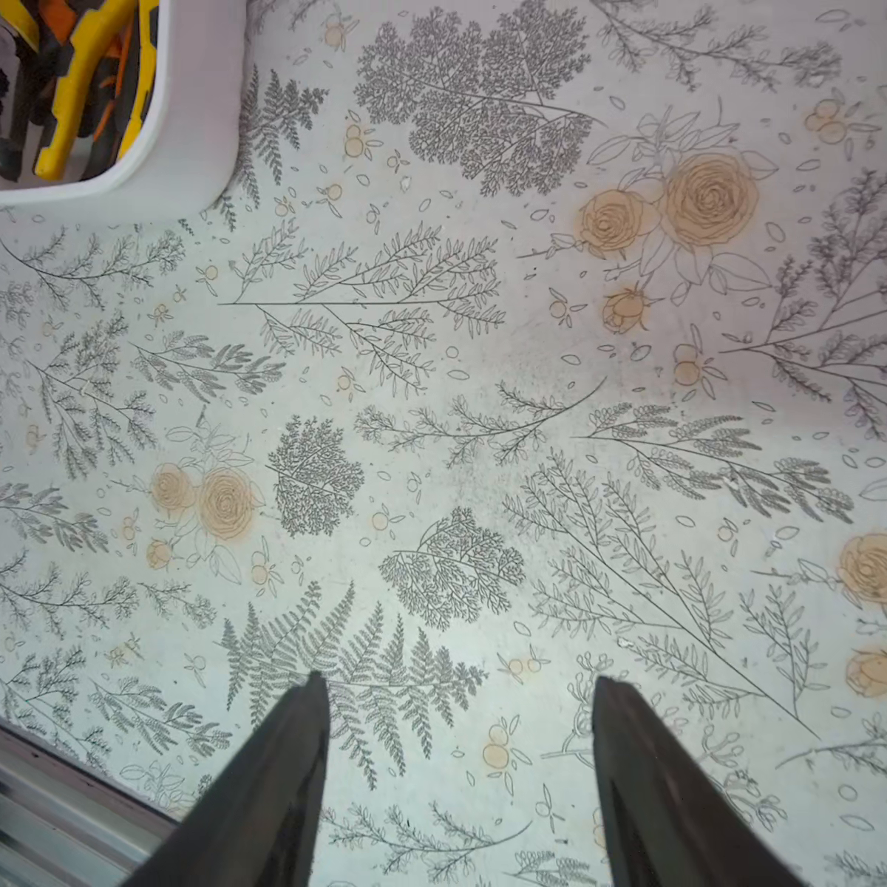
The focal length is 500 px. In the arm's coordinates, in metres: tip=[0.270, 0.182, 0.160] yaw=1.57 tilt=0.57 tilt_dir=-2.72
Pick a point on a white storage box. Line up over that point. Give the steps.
White storage box: at (171, 174)
Going straight down, the gripper lands at: (536, 563)
Offset right in the image ≈ -0.184 m
Offset up in the image ≈ 0.185 m
Image right, in the arm's axes = (cos(yaw), sin(yaw)) = (cos(1.57), sin(1.57)) = (0.001, 1.000)
Image up, in the arm's axes = (-sin(yaw), cos(yaw)) = (-1.000, 0.001)
Move = offset right × image right + offset up × image up = -0.184 × (0.001, 1.000) + 0.185 × (-1.000, 0.001) = (-0.185, -0.184) m
Target = tip + move = (0.270, 0.182) + (-0.185, -0.184) = (0.085, -0.002) m
Length of the move = √((-0.185)² + (-0.184)²) = 0.261 m
Already lined up (within 0.02 m)? 0.261 ≥ 0.02, so no
